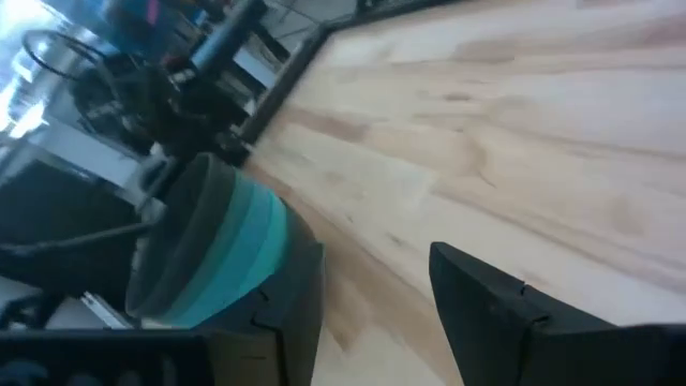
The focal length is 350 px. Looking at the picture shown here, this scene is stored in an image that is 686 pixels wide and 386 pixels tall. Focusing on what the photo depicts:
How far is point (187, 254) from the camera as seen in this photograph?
0.820 ft

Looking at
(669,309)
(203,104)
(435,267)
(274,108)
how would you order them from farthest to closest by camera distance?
(203,104), (274,108), (669,309), (435,267)

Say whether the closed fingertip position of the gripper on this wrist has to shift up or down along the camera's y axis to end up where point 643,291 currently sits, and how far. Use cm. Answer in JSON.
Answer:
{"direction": "down", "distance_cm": 3.0}

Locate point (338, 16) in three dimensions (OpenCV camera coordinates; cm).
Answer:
(-1.3, -37.1, 72.4)

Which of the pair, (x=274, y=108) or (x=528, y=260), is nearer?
(x=528, y=260)

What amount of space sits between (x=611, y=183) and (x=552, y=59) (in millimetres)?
133

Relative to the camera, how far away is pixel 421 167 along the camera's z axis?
33.7 centimetres

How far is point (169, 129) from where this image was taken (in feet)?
2.157

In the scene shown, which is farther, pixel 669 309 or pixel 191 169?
pixel 191 169

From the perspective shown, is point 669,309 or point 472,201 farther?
point 472,201

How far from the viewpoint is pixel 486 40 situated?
366 millimetres

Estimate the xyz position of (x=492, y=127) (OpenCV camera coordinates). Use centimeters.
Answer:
(12.7, -5.8, 30.0)

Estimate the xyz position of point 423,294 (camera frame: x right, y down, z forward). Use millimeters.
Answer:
(60, 76, 264)

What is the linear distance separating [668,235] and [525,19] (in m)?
0.249

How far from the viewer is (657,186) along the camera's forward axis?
0.192 metres

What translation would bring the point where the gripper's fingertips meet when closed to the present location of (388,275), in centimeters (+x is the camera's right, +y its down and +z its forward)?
(2.7, 5.0, 18.9)

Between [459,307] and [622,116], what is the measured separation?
22.2cm

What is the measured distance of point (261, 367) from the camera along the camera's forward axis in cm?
5.1

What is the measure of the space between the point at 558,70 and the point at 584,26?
0.144ft

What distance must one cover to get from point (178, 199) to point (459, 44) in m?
0.352

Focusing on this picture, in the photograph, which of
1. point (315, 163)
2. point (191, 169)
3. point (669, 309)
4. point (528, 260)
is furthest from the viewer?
point (315, 163)

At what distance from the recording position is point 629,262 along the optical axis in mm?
184

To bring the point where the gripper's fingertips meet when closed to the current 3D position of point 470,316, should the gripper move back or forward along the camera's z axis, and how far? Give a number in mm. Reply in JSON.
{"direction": "back", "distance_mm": 30}

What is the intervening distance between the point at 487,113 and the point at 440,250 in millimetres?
252

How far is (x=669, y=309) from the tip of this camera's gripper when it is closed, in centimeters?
15.8

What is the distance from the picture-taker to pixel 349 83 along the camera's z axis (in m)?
0.557

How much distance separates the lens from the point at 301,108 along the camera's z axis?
0.658 metres
